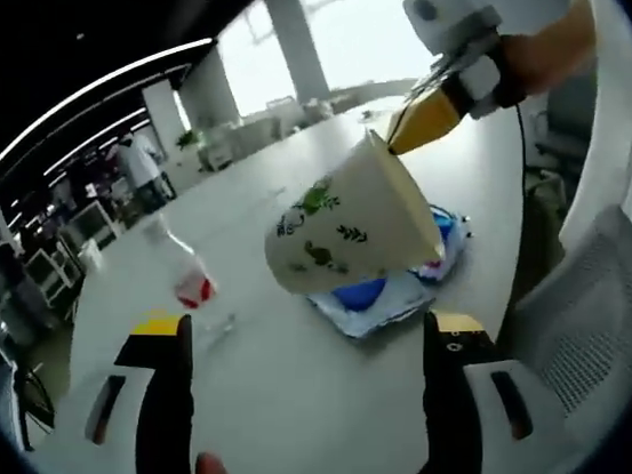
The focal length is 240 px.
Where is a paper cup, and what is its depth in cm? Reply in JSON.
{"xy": [364, 225], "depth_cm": 9.7}
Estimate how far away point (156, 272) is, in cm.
49.7
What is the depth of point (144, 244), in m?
0.677
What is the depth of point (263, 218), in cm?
55.9
